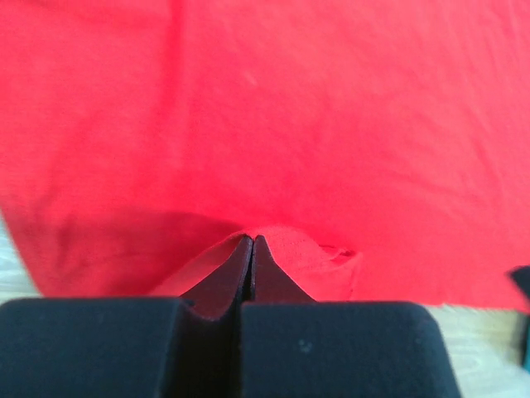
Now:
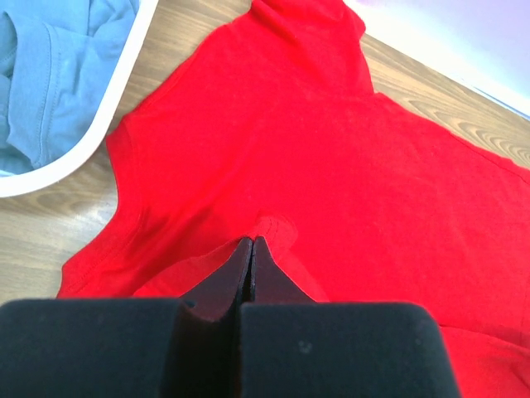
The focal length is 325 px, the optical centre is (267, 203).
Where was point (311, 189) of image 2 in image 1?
out of view
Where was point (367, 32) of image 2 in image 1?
out of view
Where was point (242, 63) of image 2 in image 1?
out of view
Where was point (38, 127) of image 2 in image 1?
out of view
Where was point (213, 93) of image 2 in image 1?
out of view
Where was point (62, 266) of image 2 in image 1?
out of view
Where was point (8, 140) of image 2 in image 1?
out of view
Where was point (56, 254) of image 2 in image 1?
out of view
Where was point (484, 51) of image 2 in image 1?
out of view
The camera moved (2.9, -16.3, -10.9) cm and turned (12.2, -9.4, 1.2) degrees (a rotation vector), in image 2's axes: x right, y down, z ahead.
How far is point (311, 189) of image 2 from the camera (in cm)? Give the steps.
Same point in image 1: out of view, so can't triangulate
Estimated depth ≈ 37.0 cm
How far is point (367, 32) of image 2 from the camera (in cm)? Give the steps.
Same point in image 1: out of view, so can't triangulate
Estimated depth ≈ 42.6 cm
